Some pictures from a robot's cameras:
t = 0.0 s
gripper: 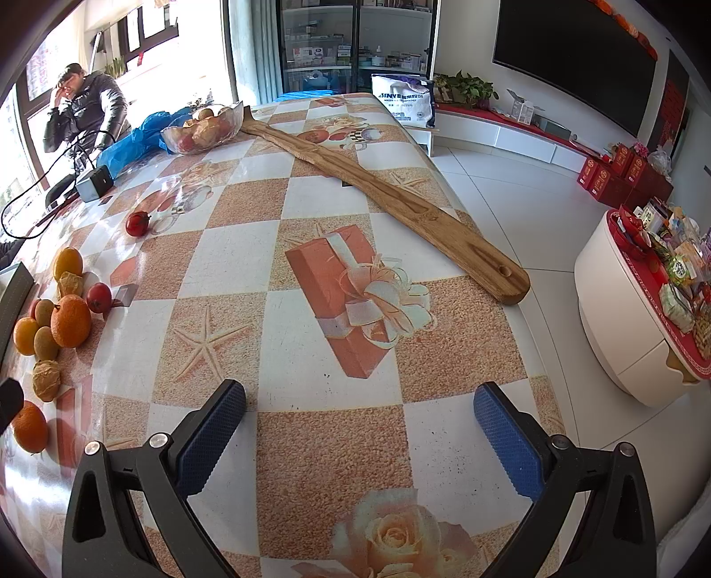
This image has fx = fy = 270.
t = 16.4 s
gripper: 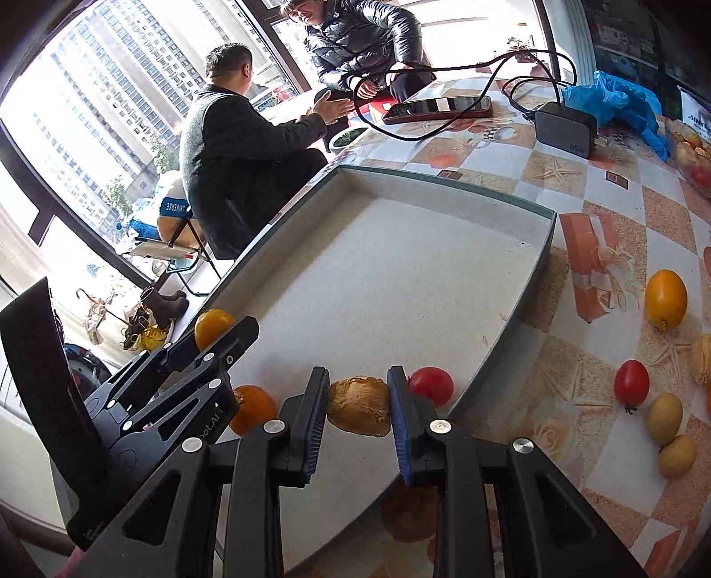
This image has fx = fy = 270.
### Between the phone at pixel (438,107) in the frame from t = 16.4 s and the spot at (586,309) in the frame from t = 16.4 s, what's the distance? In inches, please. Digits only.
13.3

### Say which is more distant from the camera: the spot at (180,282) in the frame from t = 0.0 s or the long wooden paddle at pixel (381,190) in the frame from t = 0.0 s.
long wooden paddle at pixel (381,190) in the frame from t = 0.0 s

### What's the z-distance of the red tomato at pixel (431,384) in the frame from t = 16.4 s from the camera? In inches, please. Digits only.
5.0

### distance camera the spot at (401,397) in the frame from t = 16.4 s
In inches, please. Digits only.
3.7

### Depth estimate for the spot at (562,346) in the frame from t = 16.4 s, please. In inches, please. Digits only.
4.8

